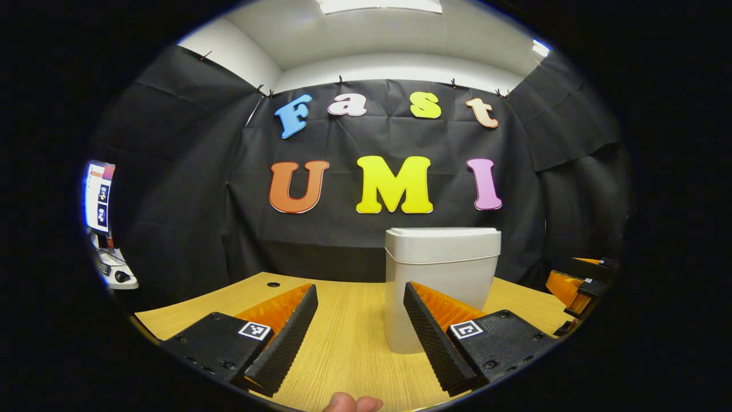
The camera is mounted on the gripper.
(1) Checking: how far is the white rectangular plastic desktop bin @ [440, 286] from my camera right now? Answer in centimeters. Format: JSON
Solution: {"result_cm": 23.2}
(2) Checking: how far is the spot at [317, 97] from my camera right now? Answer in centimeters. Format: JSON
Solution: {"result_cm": 89.5}
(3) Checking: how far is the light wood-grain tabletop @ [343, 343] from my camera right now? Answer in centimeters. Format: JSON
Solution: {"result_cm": 29.4}
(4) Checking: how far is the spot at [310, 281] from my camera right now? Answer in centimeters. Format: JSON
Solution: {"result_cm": 68.2}
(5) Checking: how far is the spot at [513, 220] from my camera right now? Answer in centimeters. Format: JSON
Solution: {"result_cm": 66.3}
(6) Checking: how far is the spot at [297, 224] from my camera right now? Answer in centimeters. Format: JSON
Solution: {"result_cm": 76.7}
